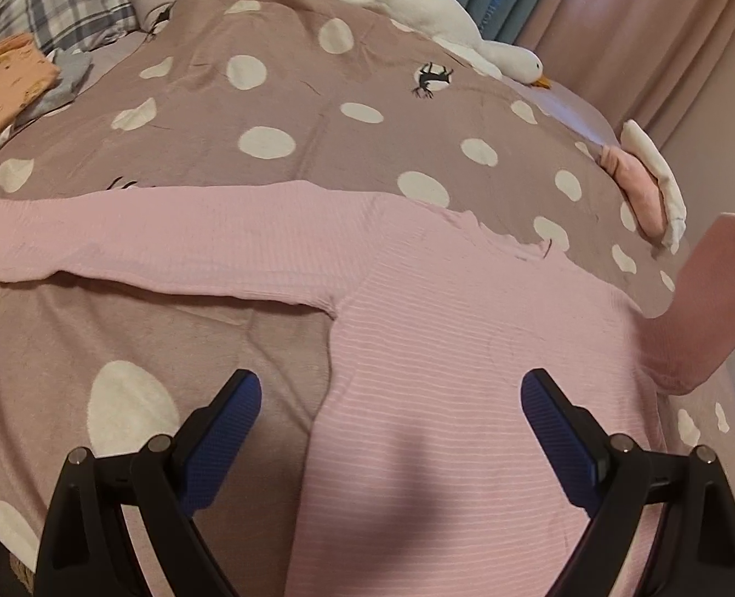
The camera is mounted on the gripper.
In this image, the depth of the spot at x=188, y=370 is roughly 18.1 cm.
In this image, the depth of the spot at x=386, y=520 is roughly 16.2 cm.
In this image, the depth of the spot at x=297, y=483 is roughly 16.6 cm.
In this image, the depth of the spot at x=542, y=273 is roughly 34.3 cm.
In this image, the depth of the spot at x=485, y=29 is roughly 91.9 cm.
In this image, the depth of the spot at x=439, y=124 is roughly 49.1 cm.
